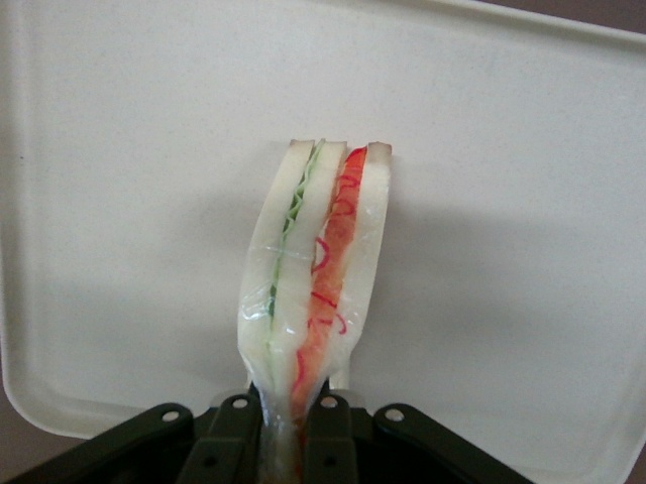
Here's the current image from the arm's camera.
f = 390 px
Estimate the camera's range to pixel (38, 144). Roughly is fine.
198 millimetres

How far is pixel (225, 249) from me, looking through this camera? Roughly is fine.
212 millimetres

Distance of pixel (211, 123) from the lens? Roughly is fine.
194 millimetres

Distance of pixel (280, 295) from the lens? Roughly is fine.
127 millimetres

Which of pixel (459, 309) and pixel (327, 42) is the camera farther from?
pixel (459, 309)

